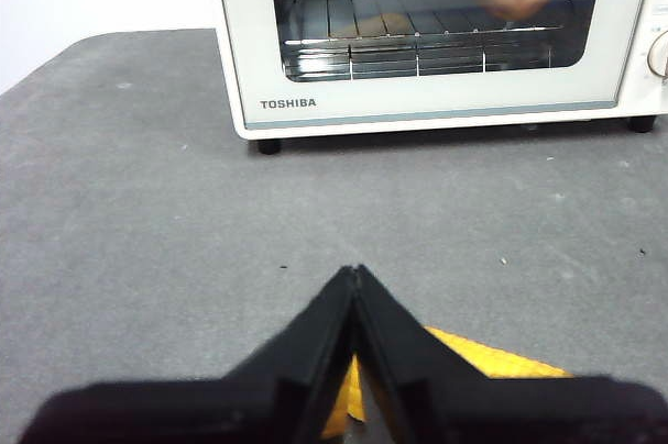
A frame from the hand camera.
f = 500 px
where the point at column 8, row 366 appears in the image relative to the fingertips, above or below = below
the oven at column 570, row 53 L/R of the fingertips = right
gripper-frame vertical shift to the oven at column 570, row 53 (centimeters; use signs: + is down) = -3.0
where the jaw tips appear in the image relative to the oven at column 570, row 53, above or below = below
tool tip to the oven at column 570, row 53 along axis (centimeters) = 27.3
